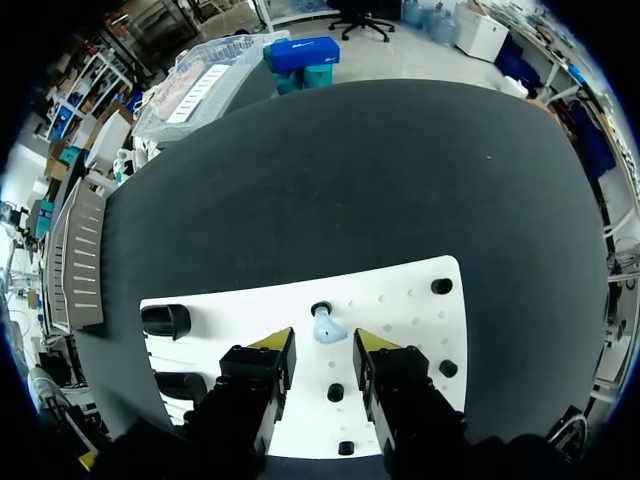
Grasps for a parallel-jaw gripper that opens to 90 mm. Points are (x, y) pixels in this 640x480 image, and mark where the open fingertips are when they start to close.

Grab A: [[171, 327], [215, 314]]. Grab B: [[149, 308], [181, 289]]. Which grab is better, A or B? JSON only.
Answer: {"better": "A", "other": "slips"}

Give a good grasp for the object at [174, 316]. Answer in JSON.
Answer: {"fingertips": [[173, 286], [207, 353]]}

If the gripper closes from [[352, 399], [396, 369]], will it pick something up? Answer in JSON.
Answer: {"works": false, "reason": "misses"}

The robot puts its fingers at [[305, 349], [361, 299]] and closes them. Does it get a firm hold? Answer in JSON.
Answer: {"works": true}

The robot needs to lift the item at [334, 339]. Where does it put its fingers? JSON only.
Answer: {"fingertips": [[311, 342], [350, 303]]}

